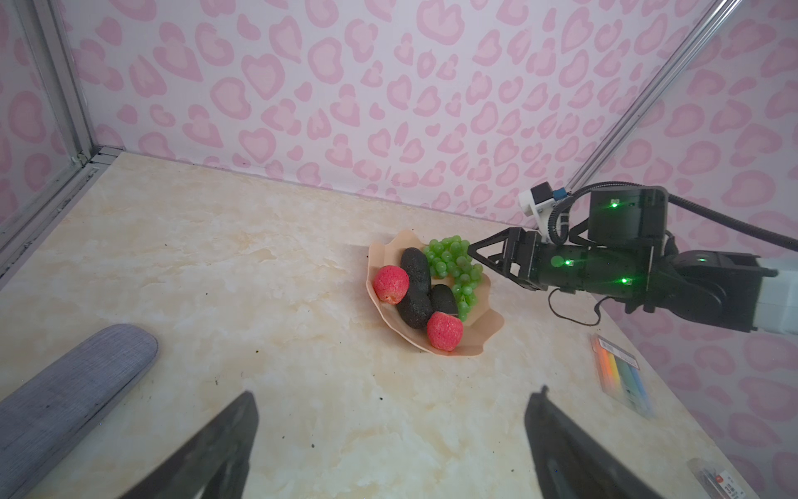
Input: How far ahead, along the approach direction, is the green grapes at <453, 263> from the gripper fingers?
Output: ~15.6in
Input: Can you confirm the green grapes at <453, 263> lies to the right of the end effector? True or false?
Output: True
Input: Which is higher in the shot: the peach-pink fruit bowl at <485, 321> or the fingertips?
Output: The peach-pink fruit bowl at <485, 321>
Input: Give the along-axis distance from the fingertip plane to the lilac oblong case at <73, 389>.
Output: ~4.4in
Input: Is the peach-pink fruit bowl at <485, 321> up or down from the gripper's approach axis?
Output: Down
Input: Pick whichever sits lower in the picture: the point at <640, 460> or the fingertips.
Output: The point at <640, 460>
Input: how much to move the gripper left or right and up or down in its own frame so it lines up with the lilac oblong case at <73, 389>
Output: Left by 11.0in, down by 5.1in
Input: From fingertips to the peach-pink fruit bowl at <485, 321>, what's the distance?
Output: ~16.9in
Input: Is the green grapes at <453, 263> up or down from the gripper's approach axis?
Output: Down
